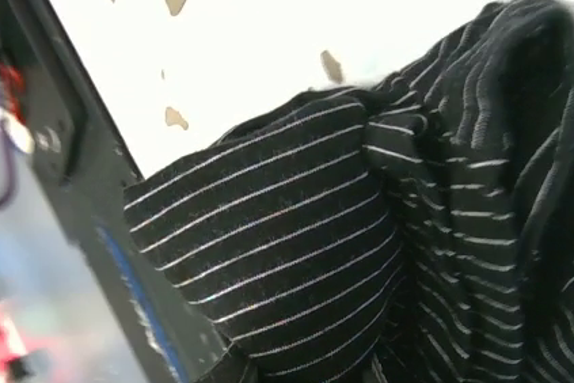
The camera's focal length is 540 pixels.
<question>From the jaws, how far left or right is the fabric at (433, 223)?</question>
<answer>Right 0.9 in</answer>
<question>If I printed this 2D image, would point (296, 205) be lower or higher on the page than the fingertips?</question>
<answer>Higher</answer>
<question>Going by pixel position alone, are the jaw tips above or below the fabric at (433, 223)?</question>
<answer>Below</answer>
